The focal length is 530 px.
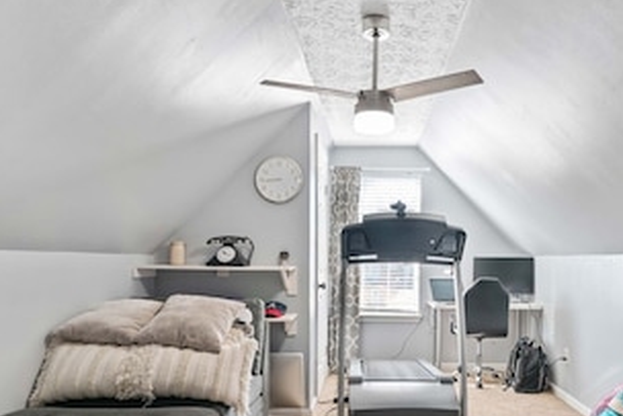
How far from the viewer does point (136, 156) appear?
3172mm

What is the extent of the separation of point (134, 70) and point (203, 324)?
4.35 feet

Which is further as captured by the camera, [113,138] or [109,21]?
[113,138]

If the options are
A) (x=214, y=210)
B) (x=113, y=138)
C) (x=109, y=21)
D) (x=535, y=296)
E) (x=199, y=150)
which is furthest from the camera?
(x=535, y=296)

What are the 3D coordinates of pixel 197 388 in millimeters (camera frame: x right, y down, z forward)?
(-569, 943, 2745)

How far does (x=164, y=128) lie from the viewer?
3.16 meters

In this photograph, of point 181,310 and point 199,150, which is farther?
point 199,150

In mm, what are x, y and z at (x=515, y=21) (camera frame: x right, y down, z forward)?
(1028, -916, 2612)

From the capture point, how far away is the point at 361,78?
4243mm

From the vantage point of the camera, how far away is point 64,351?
9.33ft

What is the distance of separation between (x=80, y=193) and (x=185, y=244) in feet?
5.15

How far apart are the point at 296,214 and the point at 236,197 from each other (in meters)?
0.51

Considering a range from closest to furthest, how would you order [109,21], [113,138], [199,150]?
[109,21] → [113,138] → [199,150]

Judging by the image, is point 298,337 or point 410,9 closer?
point 410,9

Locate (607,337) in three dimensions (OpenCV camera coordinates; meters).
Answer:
(2.31, 1.00, 3.75)

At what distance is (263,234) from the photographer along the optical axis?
4.46 meters

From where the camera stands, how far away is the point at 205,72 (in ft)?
9.83

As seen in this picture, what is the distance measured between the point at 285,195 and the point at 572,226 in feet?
7.72

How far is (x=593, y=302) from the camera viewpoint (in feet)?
13.3

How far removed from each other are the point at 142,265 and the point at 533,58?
312 cm

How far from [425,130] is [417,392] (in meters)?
2.85

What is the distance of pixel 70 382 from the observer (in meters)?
2.72

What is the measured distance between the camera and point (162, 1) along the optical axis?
7.48ft
